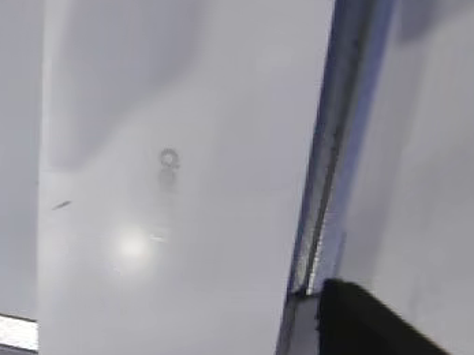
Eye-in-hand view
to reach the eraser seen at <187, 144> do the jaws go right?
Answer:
yep
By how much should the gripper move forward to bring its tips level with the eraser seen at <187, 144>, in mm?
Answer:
42 mm
